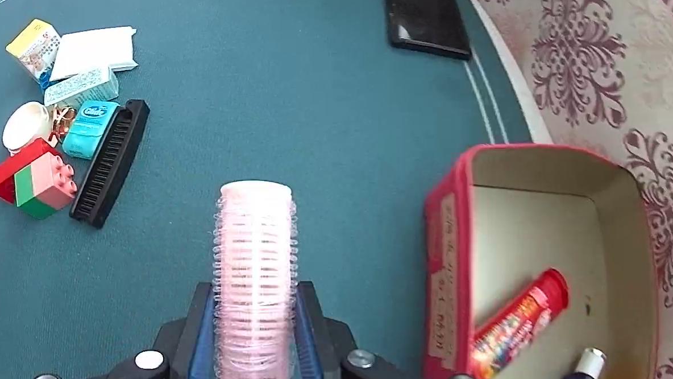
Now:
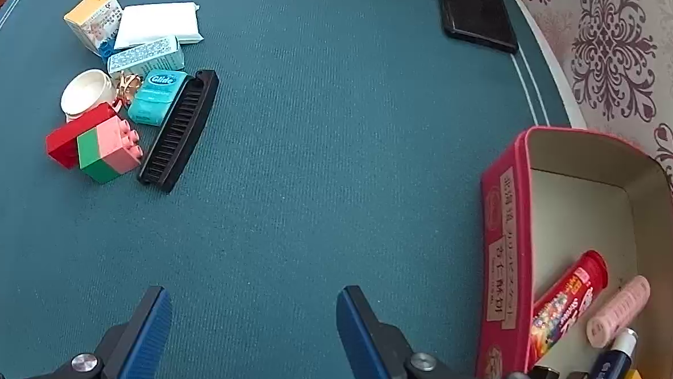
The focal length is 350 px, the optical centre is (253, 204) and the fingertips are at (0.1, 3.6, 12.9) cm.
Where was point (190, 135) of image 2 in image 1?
[119, 169]
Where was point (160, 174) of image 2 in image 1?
[90, 211]
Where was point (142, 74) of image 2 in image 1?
[76, 106]
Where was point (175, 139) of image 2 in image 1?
[104, 174]
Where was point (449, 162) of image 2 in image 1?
[391, 186]
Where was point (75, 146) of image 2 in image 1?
[13, 184]
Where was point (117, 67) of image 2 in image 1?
[53, 100]
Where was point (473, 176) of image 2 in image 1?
[416, 199]
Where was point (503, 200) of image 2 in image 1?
[445, 229]
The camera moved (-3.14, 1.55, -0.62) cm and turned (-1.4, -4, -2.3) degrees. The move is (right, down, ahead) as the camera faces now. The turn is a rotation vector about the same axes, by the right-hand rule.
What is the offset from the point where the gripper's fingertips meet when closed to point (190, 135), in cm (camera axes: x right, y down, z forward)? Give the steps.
In image 1: (119, 169)
Lens distortion: too large to triangulate
Estimated depth ≈ 24.2 cm
Right of the camera ≈ -4.5 cm
Down from the camera ≈ -4.9 cm
From the fingertips = (right, down, depth) − fingertips = (-4.5, -4.9, 24.2) − (0.1, 3.6, 12.9) = (-4.6, -8.5, 11.3) cm
Between the fingers? no
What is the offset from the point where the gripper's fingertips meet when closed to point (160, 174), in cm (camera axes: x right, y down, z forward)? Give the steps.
In image 1: (90, 211)
Lens distortion: too large to triangulate
Estimated depth ≈ 23.8 cm
Right of the camera ≈ -6.5 cm
Down from the camera ≈ -2.1 cm
From the fingertips = (right, down, depth) − fingertips = (-6.5, -2.1, 23.8) − (0.1, 3.6, 12.9) = (-6.6, -5.7, 10.9) cm
Between the fingers? no
